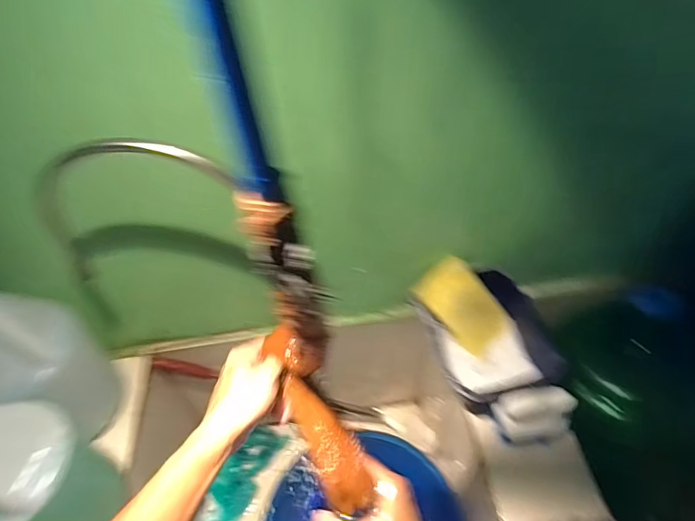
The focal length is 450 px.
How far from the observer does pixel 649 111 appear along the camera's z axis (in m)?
0.811

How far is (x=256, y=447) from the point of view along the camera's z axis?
98.8 cm

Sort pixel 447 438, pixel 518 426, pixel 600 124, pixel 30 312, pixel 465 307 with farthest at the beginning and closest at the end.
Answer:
pixel 447 438 > pixel 600 124 > pixel 465 307 > pixel 518 426 > pixel 30 312

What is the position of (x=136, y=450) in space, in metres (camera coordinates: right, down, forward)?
(-0.311, 0.280, 0.658)

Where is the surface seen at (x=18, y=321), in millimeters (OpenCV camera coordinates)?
(-391, 73, 530)

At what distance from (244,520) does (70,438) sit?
1.847 feet

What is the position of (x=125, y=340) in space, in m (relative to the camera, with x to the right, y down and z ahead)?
(-0.374, 0.134, 0.751)

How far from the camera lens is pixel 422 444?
3.107ft

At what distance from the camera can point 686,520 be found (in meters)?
0.826

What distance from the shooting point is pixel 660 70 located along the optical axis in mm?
784

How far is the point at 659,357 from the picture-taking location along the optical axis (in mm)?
874

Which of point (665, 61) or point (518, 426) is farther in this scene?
point (665, 61)

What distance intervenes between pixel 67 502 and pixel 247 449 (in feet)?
1.533

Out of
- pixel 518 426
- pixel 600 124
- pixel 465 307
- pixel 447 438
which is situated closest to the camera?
pixel 518 426

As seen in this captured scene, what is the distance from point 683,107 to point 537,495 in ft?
2.281

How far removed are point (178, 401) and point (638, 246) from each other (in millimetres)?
912

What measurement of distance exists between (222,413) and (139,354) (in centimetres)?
39.9

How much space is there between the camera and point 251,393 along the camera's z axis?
16.88 inches

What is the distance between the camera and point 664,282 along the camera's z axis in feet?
2.845

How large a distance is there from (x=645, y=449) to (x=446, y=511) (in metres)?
0.567

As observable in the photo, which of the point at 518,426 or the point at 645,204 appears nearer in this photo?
the point at 518,426

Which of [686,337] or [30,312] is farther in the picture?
[686,337]

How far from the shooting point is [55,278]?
620 millimetres
